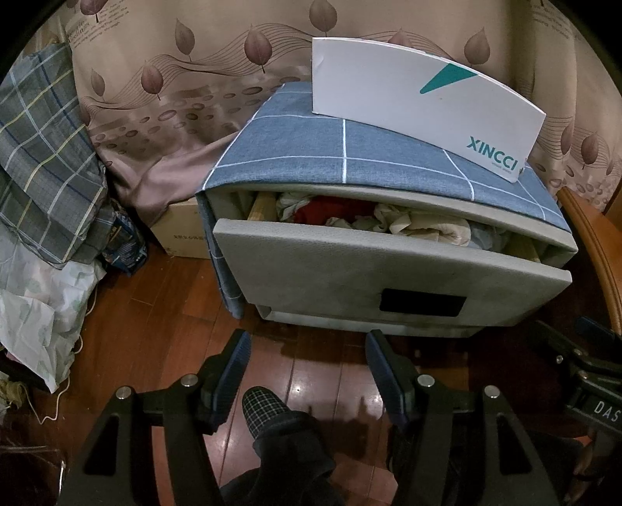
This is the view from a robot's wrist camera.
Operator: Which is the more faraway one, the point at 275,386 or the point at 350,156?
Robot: the point at 275,386
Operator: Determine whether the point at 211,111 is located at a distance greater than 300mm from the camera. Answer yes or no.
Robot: yes
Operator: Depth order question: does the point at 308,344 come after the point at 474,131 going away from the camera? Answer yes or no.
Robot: yes
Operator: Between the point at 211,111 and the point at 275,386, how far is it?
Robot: around 703mm
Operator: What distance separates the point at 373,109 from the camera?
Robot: around 259mm
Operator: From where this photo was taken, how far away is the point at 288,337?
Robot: around 597mm
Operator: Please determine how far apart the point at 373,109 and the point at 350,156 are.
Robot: around 119mm
